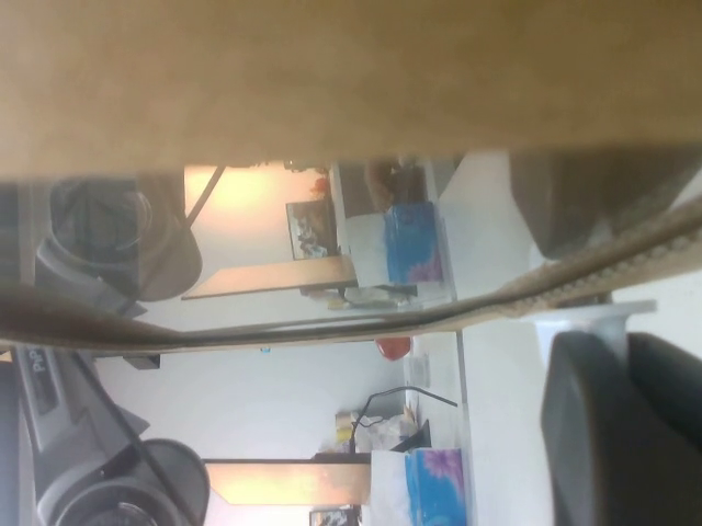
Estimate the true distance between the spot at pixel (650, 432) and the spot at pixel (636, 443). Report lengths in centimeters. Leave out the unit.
0.6
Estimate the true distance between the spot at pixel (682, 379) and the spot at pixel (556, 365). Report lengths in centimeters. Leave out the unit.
2.1
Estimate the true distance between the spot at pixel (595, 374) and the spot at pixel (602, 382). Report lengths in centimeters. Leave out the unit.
0.4
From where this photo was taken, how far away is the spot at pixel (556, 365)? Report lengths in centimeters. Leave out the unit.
11.2
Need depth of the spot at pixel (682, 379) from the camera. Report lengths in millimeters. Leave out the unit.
95
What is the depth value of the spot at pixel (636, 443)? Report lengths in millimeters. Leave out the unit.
71
